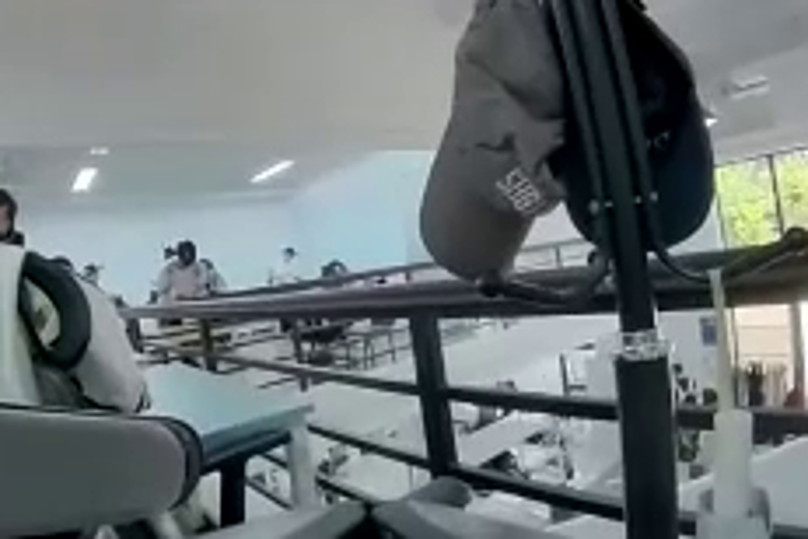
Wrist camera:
the grey cap @ [491, 183] est. width ... 100 mm
the grey cap @ [491, 183] length estimate ... 267 mm
